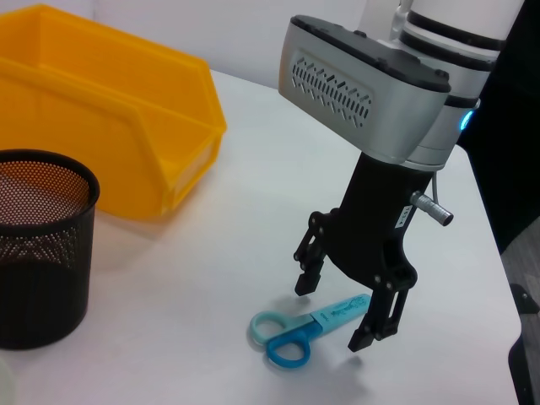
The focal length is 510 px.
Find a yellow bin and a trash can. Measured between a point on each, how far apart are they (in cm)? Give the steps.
Yellow bin: at (99, 96), depth ≈ 39.1 cm
Trash can: at (49, 193), depth ≈ 35.4 cm
Difference across the image ≈ 7.8 cm
Depth difference = 39.1 - 35.4 = 3.7 cm
Straight-line distance = sqrt(difference across the image^2 + depth difference^2) = sqrt(7.8^2 + 3.7^2) = 8.6 cm
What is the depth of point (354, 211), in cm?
34.0
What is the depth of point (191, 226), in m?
0.482
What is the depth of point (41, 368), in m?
0.329
